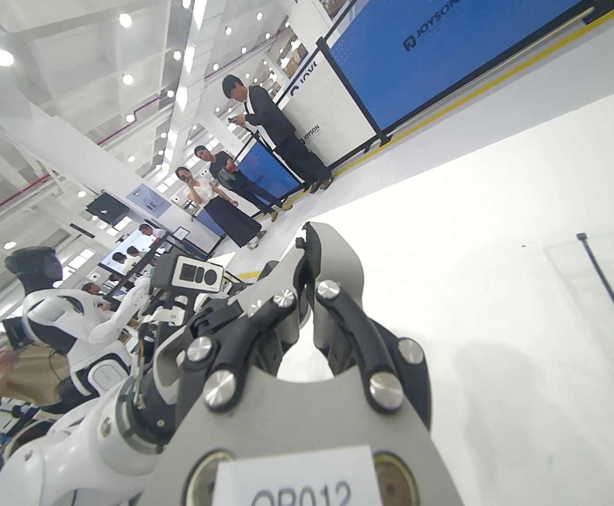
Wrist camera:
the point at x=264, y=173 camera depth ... 342 cm.
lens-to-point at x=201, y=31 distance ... 371 cm.
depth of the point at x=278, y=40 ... 433 cm.
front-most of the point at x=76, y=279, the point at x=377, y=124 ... The point at x=377, y=124.
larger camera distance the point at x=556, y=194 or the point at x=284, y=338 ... The point at x=556, y=194.
